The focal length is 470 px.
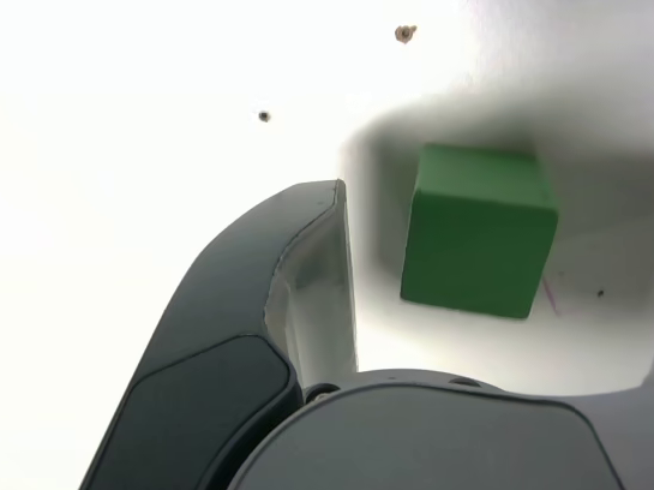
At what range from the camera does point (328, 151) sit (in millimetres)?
170

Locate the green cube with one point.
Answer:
(479, 229)

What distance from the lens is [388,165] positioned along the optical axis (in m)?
0.17

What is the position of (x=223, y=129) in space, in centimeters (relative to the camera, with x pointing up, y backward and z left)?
(4.3, -17.5, 3.9)

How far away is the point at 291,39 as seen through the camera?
0.15 metres

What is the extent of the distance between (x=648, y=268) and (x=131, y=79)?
0.20 meters

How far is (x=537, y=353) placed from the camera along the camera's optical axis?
195 mm

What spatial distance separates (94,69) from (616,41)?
0.582ft

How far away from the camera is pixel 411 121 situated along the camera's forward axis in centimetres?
15.7

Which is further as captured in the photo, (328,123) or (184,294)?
(328,123)

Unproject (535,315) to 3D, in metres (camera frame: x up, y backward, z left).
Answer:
(-0.028, -0.186, -0.084)

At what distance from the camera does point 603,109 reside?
0.461 ft

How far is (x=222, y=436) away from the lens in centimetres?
6.3

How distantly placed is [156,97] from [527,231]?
0.453 ft

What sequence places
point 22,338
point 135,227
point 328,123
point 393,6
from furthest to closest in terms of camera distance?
1. point 22,338
2. point 135,227
3. point 328,123
4. point 393,6

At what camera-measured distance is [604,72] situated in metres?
0.14

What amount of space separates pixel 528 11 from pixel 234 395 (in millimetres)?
132
